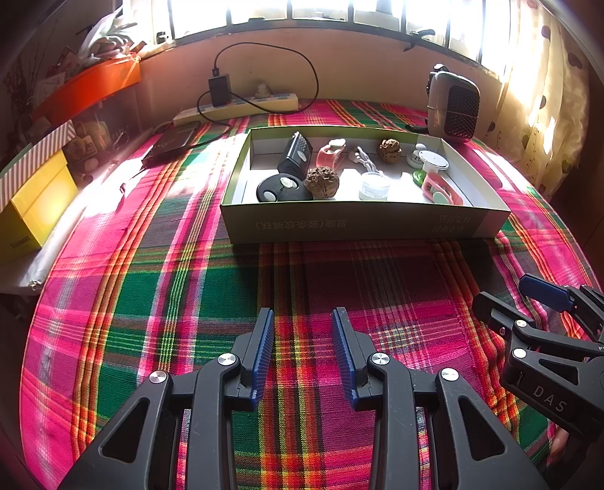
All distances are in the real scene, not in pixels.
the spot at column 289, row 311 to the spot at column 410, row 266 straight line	0.089 m
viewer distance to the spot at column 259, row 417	0.094 m
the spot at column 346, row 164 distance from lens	0.234 m
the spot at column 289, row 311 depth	0.132 m
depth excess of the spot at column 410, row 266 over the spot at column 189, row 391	0.088 m
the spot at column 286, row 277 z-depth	0.147 m
